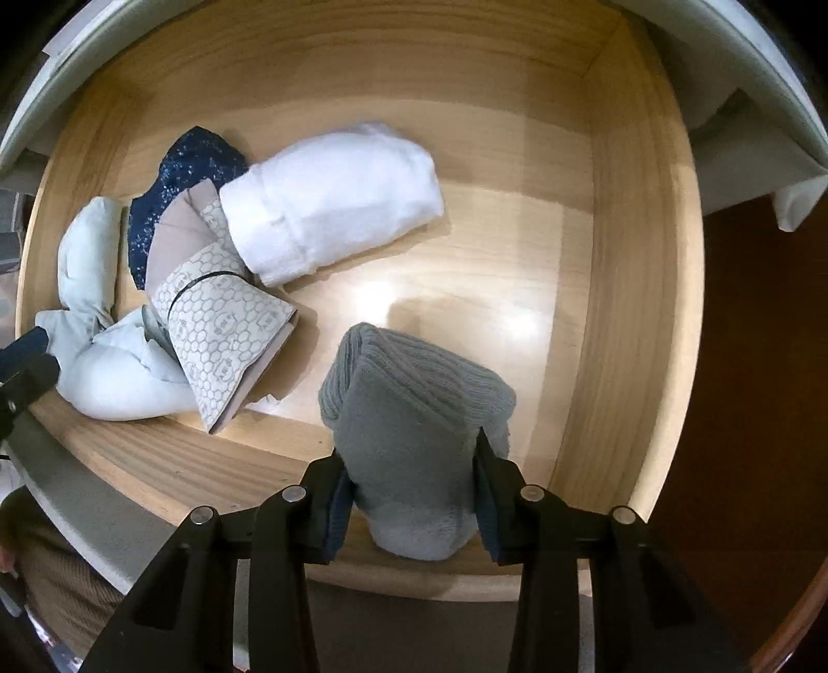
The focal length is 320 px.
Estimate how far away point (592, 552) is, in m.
0.065
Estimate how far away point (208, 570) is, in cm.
4.8
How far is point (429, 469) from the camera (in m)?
0.096
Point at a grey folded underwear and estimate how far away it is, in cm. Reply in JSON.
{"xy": [414, 414], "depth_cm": 9.6}
